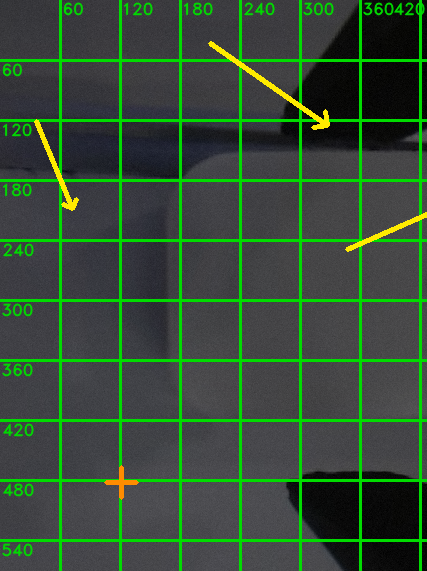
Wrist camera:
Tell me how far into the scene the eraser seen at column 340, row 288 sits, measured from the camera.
It's roughly 0.142 metres from the lens.
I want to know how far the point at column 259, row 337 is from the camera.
0.139 metres or so.
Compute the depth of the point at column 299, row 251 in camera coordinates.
The depth is 0.141 metres.
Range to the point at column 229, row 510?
Roughly 0.166 metres.
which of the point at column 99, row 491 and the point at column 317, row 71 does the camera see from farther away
The point at column 99, row 491 is the farther one.
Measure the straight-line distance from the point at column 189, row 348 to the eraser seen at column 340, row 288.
Estimated: 0.039 metres.
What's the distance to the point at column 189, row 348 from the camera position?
Somewhere near 0.139 metres.
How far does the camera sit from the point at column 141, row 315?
The camera is 0.164 metres from the point at column 141, row 315.
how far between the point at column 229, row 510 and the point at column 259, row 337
My estimate is 0.059 metres.
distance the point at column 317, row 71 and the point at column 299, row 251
0.047 metres
